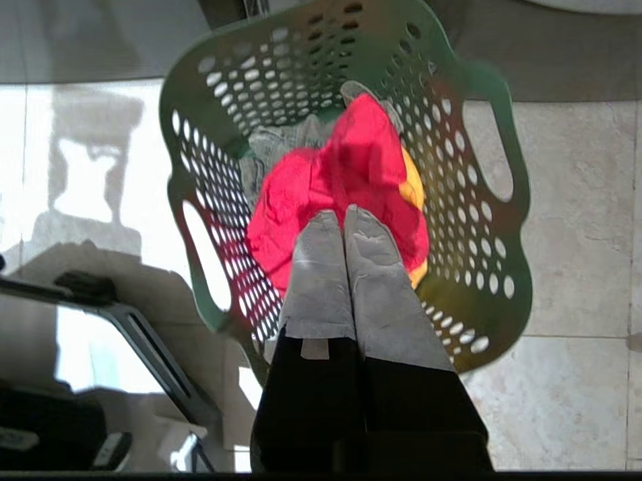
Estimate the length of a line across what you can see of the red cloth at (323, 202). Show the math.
Real size ≈ 21.4 cm
Edges: (248, 227), (405, 176)
Size in the image = √((405 − 248)² + (227 − 176)²) = 165 px
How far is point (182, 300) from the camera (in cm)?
72.0
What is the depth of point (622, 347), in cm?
74.2
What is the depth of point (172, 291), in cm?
71.9
